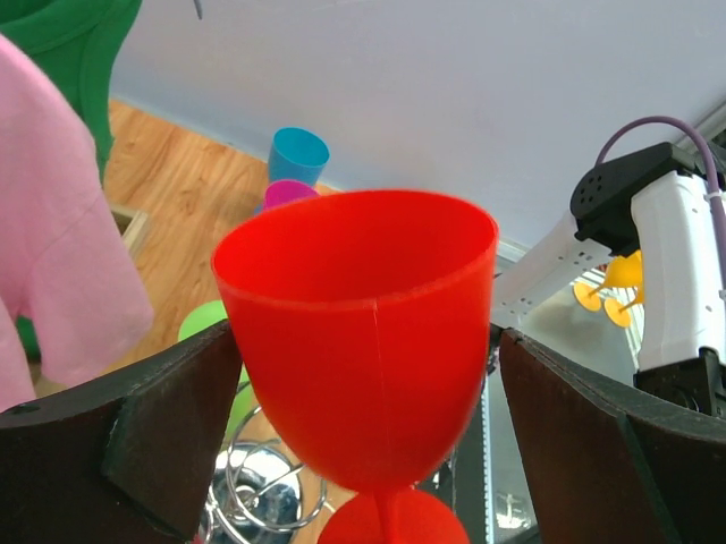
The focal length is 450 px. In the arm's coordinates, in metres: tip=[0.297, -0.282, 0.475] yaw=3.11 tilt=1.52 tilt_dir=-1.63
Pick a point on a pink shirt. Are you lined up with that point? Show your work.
Pink shirt: at (69, 277)
Where the gripper would land if lowered vertically: (226, 514)
Error right in the image ≈ -0.156 m
Error up in the image ≈ 0.103 m
Image right, in the arm's axes = (cos(yaw), sin(yaw)) = (cos(3.11), sin(3.11)) = (-1.000, 0.032)
Image up, in the arm's axes = (-sin(yaw), cos(yaw)) = (-0.032, -1.000)
Move = error right * image right + error up * image up = -0.156 * (-1.000, 0.032) + 0.103 * (-0.032, -1.000) = (0.153, -0.108) m
Target = tip + move = (0.297, -0.282) + (0.153, -0.108) = (0.450, -0.390) m
Length of the move = sqrt(0.153^2 + (-0.108)^2) = 0.187 m
Lined up (within 0.02 m)? 0.187 >= 0.02, so no
